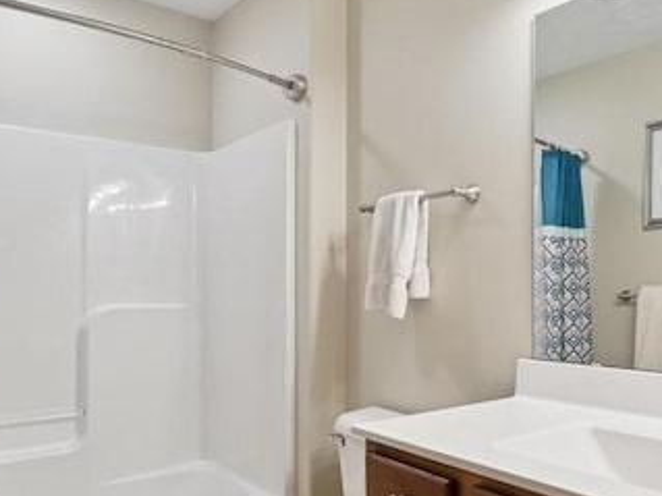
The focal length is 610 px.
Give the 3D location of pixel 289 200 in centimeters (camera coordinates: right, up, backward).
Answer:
(-14, 16, -222)

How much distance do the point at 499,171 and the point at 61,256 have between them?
1.77 metres

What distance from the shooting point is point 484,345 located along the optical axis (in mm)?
1623

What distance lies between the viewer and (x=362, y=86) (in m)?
2.17

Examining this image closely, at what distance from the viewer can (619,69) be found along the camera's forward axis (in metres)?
1.38

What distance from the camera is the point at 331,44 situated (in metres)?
2.23

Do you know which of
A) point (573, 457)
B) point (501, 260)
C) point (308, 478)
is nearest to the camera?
point (573, 457)

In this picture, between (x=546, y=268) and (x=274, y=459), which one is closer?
(x=546, y=268)

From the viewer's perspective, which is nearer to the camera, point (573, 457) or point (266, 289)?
point (573, 457)

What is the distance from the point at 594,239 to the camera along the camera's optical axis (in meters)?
1.39

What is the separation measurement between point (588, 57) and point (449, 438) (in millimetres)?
960

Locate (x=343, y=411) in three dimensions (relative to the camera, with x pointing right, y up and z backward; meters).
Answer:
(0.05, -0.59, -2.14)

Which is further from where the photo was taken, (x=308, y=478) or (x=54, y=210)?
(x=54, y=210)

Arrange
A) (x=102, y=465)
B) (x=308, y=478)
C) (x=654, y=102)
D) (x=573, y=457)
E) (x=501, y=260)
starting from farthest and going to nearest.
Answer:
(x=102, y=465)
(x=308, y=478)
(x=501, y=260)
(x=654, y=102)
(x=573, y=457)

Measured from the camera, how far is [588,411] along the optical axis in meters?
1.28

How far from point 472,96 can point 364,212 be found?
1.86 feet

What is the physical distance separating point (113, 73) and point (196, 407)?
1452 millimetres

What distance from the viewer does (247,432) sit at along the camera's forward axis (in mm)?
2391

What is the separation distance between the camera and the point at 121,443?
2.55m

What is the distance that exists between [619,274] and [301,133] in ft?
4.11

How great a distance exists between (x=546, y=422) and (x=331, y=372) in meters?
1.04

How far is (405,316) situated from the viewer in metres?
1.89

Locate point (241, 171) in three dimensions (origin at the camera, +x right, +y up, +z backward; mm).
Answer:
(-343, 296, -2542)
